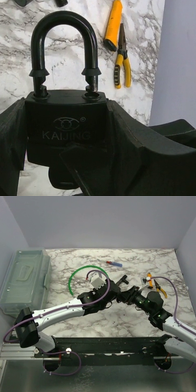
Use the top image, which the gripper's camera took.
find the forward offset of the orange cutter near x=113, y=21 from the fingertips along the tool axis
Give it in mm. 330 millimetres.
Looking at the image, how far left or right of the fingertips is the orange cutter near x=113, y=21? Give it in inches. 3.6 inches right.
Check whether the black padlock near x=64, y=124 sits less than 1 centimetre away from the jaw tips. No.
